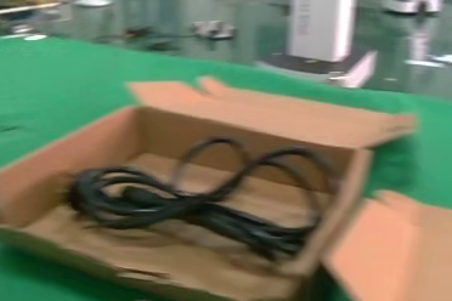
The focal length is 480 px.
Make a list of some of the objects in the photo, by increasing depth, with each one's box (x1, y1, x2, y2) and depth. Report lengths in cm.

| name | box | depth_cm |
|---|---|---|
| black cable | [68, 137, 338, 260] | 39.9 |
| white robot base | [258, 47, 377, 89] | 259.6 |

